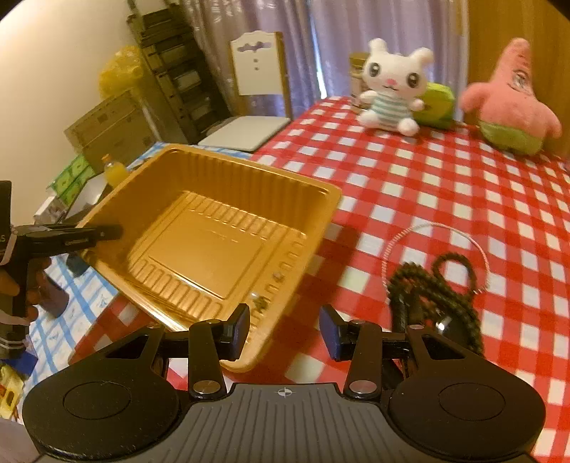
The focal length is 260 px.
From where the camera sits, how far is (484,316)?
0.212m

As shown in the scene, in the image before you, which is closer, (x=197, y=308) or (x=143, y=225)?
(x=197, y=308)

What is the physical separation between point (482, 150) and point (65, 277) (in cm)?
134.4

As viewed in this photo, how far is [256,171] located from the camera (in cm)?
31.3

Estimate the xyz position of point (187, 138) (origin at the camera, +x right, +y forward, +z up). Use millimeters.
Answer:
(-749, 1851, 835)

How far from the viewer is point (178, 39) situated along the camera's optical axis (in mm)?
1506

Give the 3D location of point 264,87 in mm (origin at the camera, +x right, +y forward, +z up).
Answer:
(-112, 1325, 899)

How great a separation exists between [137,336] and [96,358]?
0.064 feet

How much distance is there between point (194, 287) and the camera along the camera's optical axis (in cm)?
29.0

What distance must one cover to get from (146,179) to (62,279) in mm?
851

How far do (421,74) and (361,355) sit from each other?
1.628 feet

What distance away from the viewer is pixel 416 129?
41.1 cm

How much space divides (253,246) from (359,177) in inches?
7.79

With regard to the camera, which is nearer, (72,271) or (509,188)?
(509,188)

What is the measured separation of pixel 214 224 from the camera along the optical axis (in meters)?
0.345

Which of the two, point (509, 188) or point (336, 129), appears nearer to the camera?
point (509, 188)

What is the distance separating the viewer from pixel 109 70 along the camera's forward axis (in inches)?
45.03

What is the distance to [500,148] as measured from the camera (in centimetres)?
37.8

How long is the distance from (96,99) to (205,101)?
921 millimetres

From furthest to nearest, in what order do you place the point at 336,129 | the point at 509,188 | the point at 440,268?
the point at 336,129, the point at 509,188, the point at 440,268

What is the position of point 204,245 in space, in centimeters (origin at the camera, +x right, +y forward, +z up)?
(-10.0, 32.5, 0.1)

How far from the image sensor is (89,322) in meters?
0.626

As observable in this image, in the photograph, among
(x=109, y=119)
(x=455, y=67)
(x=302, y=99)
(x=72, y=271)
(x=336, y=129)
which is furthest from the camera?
(x=302, y=99)
